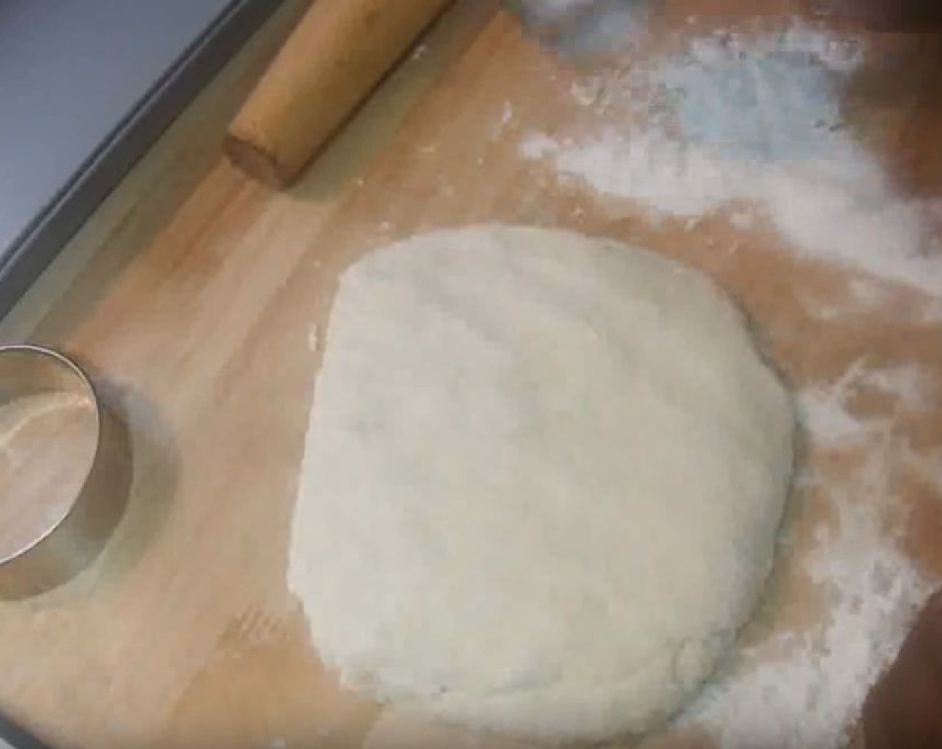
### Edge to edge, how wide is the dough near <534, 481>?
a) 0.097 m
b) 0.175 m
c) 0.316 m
b

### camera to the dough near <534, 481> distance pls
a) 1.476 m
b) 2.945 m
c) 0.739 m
c

